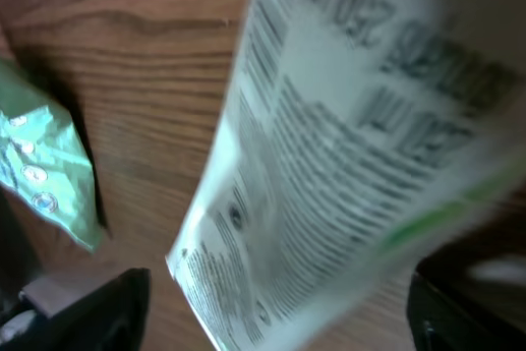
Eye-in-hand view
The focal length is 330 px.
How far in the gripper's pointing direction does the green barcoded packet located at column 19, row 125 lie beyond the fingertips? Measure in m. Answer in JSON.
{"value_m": 0.079}
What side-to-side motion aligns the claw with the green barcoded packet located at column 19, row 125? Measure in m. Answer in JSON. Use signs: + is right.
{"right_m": -0.125}
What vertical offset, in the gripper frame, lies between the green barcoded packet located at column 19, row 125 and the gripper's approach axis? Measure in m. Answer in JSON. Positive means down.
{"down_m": -0.023}
